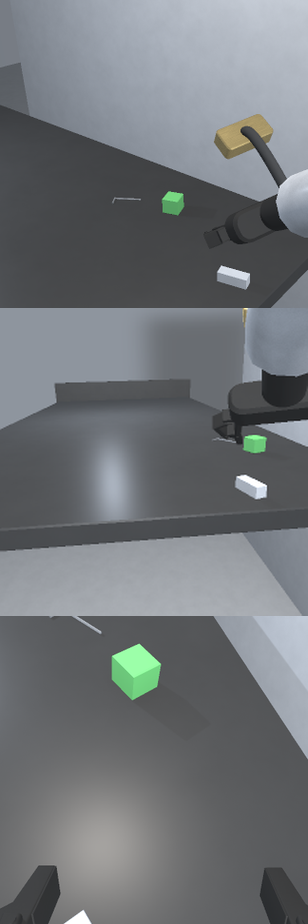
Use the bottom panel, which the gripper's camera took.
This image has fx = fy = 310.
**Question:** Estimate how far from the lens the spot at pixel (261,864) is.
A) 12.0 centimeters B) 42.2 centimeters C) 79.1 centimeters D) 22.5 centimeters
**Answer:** D

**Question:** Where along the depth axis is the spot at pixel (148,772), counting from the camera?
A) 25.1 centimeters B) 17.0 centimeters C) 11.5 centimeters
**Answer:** A

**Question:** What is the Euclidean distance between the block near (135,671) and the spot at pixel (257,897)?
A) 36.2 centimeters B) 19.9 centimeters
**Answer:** B

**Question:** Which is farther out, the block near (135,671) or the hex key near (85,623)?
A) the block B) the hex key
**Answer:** B

